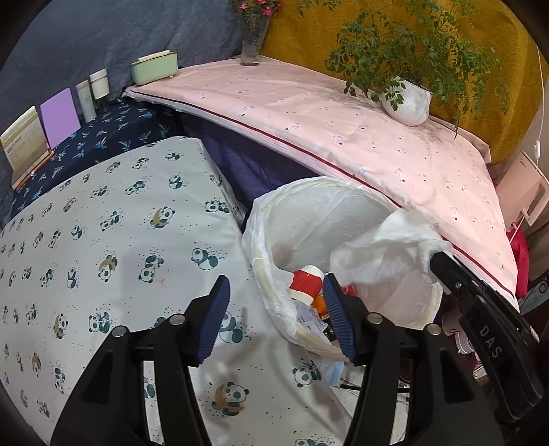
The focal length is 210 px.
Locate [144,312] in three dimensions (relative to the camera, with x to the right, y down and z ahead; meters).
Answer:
(-0.134, 0.092, 0.173)

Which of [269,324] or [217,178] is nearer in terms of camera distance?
[269,324]

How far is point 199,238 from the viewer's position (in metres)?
0.236

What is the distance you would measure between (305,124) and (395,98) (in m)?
0.344

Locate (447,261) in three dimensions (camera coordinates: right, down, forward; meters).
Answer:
(0.129, 0.029, 0.118)

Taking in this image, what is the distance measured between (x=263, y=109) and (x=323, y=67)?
0.695m

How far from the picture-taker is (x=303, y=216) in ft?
1.098

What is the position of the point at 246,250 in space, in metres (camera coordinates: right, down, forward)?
(-0.031, 0.030, 0.222)

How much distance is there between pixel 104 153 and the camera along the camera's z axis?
0.462m

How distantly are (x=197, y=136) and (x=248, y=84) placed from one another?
0.271 metres

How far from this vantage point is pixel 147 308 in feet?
0.576

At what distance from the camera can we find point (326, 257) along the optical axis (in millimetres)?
423

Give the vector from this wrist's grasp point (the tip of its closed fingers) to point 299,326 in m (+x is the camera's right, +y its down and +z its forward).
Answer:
(0.021, 0.057, 0.039)

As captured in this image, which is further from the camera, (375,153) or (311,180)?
(375,153)

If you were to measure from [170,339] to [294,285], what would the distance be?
27.6 cm

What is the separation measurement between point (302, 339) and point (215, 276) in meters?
0.106

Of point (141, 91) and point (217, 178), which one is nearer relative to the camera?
point (217, 178)

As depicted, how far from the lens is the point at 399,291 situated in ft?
0.875

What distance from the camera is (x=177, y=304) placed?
0.601 ft

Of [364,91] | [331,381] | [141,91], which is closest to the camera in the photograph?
[331,381]

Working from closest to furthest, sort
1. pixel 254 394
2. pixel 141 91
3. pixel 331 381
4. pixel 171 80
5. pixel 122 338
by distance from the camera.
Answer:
pixel 122 338, pixel 254 394, pixel 331 381, pixel 141 91, pixel 171 80

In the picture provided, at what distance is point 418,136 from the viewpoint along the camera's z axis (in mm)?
462

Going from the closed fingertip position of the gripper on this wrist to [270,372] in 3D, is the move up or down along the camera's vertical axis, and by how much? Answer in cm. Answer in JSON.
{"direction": "down", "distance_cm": 9.7}

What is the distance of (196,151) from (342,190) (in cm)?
26.8

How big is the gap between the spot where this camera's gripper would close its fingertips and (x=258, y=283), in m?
0.072

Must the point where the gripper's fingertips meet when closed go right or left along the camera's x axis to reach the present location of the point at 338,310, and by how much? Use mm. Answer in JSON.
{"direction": "right", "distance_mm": 30}

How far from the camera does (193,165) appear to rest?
323 mm
